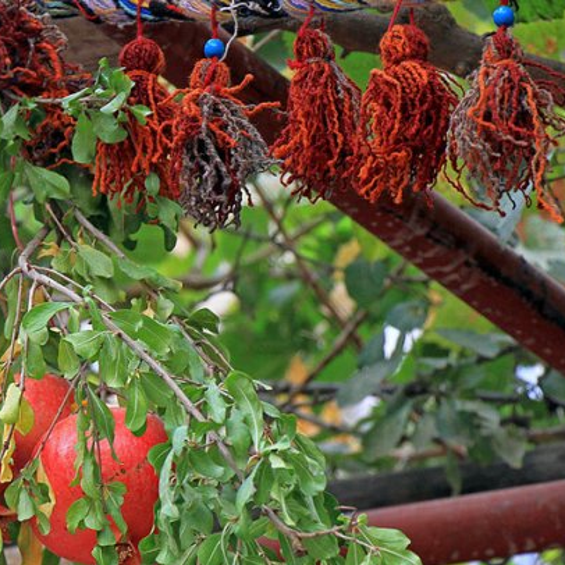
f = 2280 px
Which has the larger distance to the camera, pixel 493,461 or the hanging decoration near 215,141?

Farther: pixel 493,461

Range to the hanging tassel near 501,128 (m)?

Depth: 1.182 meters.

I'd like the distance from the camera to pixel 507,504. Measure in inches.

Pixel 507,504 sits about 72.0 inches away.

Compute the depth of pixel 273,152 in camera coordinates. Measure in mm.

It's roughly 1249 millimeters from the lens.

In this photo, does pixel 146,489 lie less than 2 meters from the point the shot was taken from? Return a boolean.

True

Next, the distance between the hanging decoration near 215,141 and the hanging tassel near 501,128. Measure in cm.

Somewhere around 15.6 centimeters.

